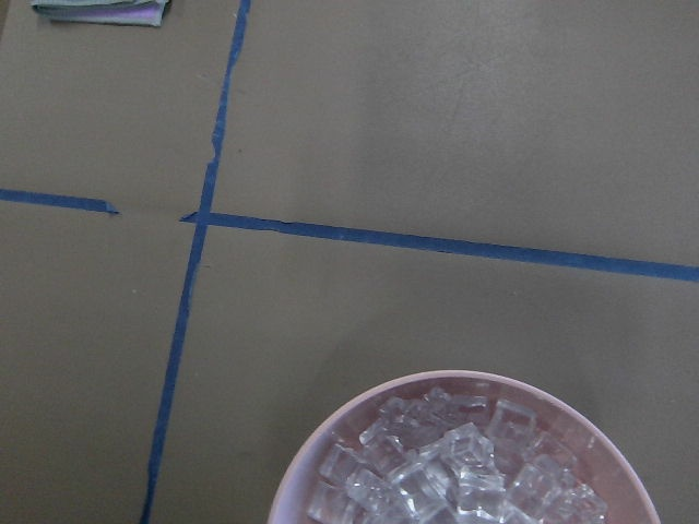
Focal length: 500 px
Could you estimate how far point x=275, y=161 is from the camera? About 40.2 cm
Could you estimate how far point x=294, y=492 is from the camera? About 28.6 cm
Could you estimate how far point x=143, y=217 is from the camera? About 41.2 cm
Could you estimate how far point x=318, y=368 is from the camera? About 37.4 cm
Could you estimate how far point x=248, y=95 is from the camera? About 41.4 cm
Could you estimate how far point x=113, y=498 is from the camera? About 38.3 cm
